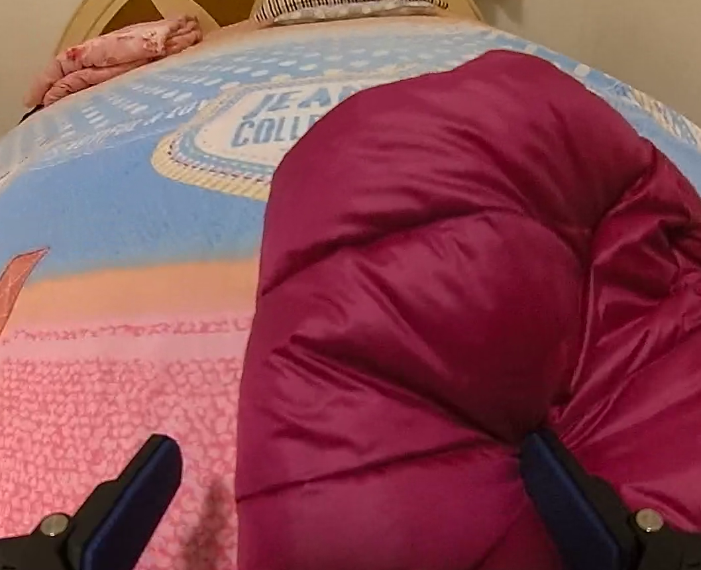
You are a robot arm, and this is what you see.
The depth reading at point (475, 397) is 93 millimeters.
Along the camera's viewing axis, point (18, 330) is 187 millimeters out.
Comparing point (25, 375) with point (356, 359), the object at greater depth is point (25, 375).
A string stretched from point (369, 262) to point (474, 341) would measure 32 millimeters.
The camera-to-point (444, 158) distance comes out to 104 millimeters.
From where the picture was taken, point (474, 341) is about 93 millimeters away.
